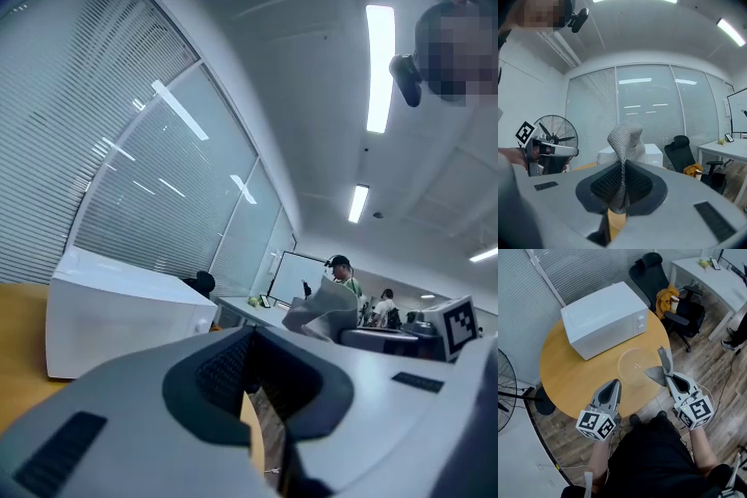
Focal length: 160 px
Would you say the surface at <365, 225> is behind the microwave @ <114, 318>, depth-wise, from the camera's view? yes
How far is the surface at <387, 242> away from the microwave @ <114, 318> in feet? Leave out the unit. 15.6
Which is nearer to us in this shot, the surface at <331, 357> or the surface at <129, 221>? surface at <331, 357>
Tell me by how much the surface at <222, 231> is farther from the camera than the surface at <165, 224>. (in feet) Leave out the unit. 1.7
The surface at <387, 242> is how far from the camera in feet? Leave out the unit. 10.5
